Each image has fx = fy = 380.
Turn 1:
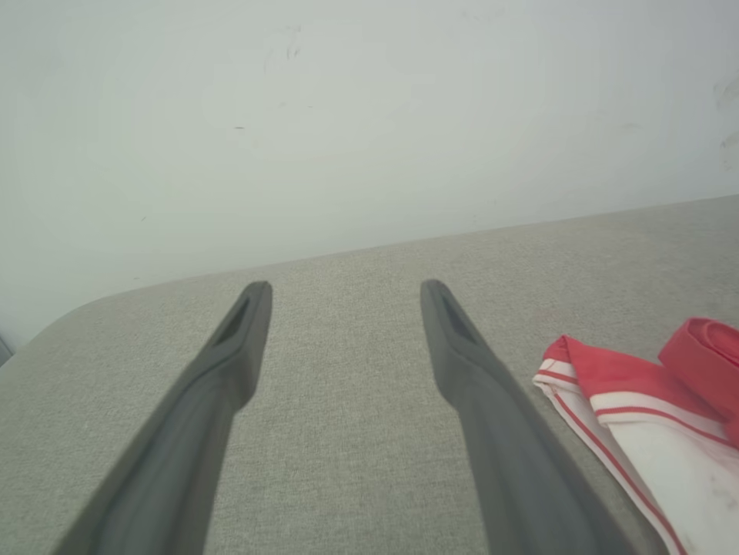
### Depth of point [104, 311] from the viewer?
47.5 cm

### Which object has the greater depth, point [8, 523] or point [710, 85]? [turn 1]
point [710, 85]

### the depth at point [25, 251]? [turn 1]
68.6 cm

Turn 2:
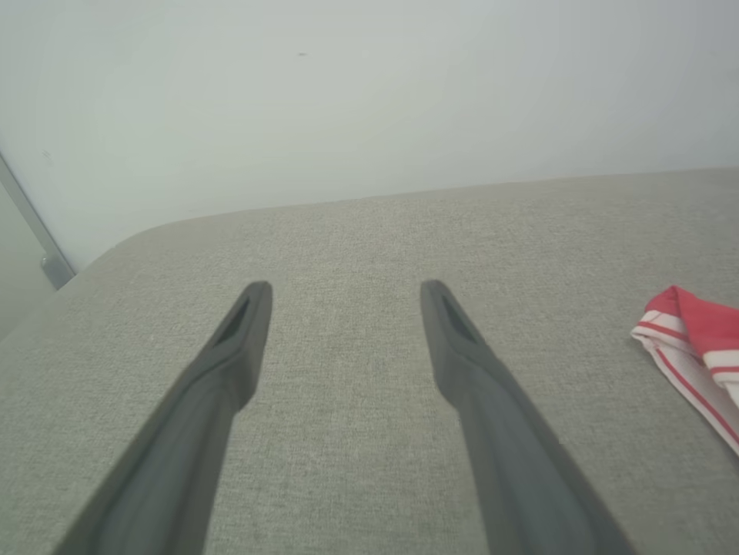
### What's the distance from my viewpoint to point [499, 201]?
41.4 cm

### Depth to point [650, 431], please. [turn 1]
19.3 cm

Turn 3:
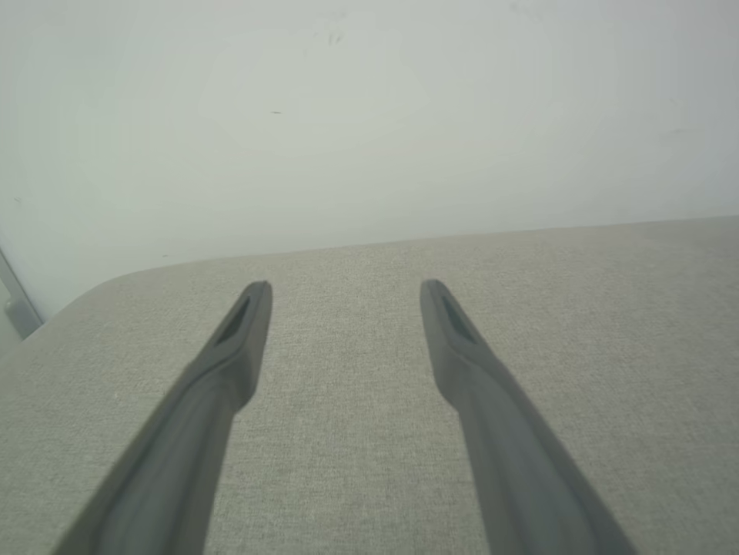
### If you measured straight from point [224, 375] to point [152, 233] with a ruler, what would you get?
76.0 cm

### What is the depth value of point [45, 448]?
25.9 cm

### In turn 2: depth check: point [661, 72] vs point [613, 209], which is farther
point [661, 72]

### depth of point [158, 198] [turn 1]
65.1 cm

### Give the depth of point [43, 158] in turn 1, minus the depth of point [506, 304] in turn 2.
33.5 cm

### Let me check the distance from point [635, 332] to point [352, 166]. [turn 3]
48.6 cm

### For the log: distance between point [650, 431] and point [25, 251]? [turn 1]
95.6 cm

